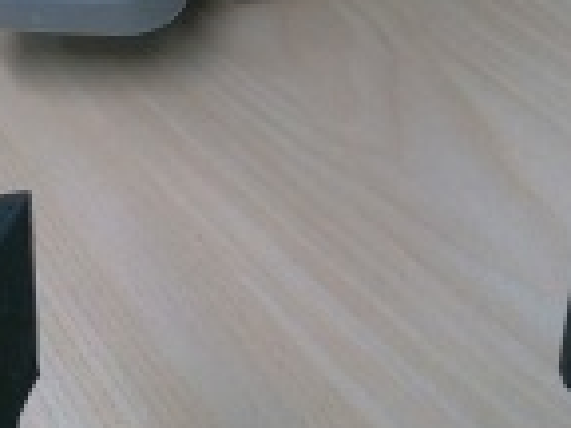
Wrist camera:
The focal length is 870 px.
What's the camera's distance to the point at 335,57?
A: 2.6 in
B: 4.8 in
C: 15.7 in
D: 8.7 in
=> D
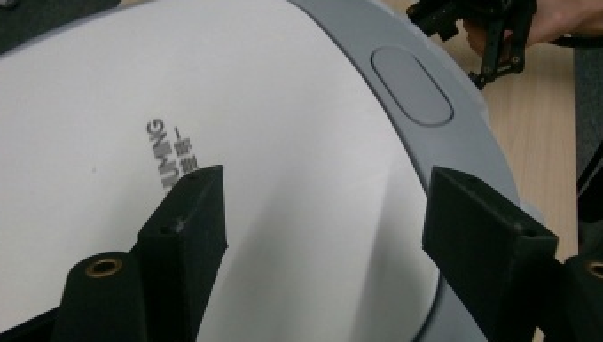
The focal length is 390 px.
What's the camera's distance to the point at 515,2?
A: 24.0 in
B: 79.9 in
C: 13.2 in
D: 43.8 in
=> C
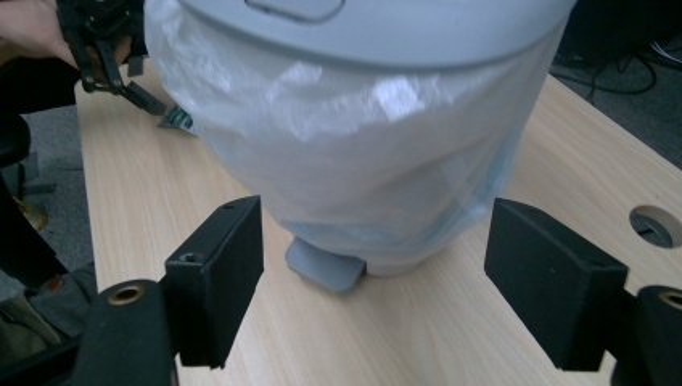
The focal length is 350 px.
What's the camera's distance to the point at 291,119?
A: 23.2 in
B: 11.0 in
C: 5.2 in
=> C
